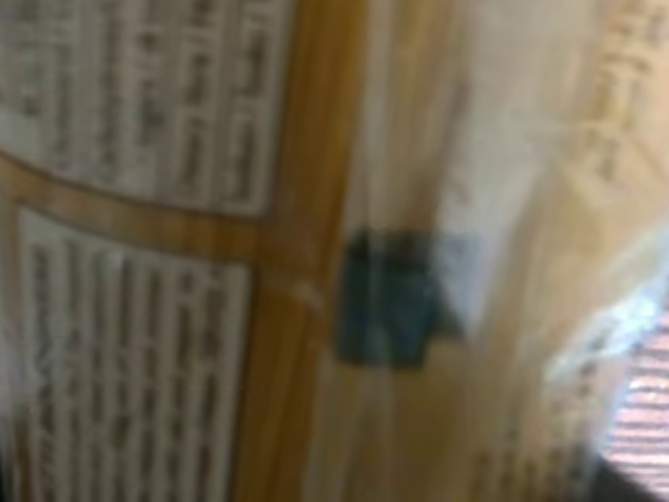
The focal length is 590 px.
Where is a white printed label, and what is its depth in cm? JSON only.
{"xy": [133, 311], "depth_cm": 5.7}
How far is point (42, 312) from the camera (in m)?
0.060
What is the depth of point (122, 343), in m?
0.058
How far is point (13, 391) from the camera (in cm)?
6.5
